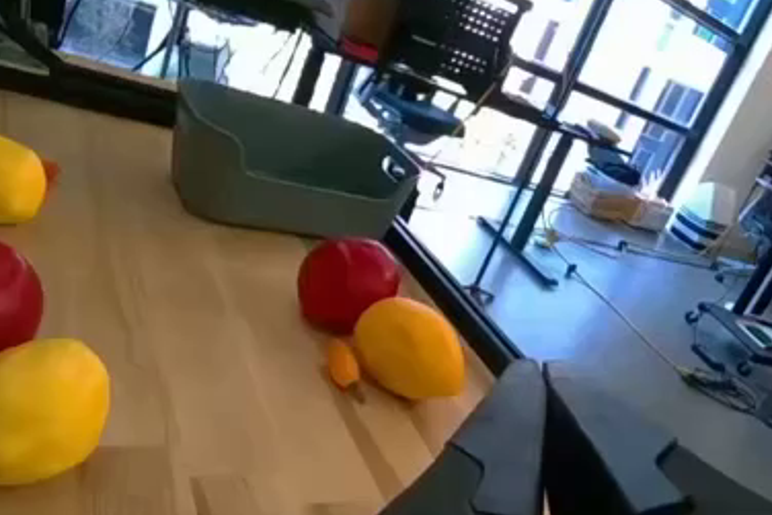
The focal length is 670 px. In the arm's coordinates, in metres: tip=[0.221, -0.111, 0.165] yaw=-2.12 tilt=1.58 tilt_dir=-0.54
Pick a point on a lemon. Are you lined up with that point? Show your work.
Lemon: at (31, 407)
Where the gripper would land if lowered vertically: below the image
Gap right in the image ≈ -0.133 m
Gap up in the image ≈ 0.113 m
Image right, in the arm's axes = (cos(yaw), sin(yaw)) = (cos(-2.12), sin(-2.12)) = (-0.522, -0.853)
Image up, in the arm's axes = (-sin(yaw), cos(yaw)) = (0.853, -0.522)
Move = gap right × image right + gap up × image up = -0.133 × (-0.522, -0.853) + 0.113 × (0.853, -0.522) = (0.166, 0.054) m
New position = tip + move = (0.221, -0.111) + (0.166, 0.054) = (0.387, -0.057) m
Distance to move = √(0.166² + 0.054²) = 0.175 m
Lined up (within 0.02 m)? 0.175 ≥ 0.02, so no
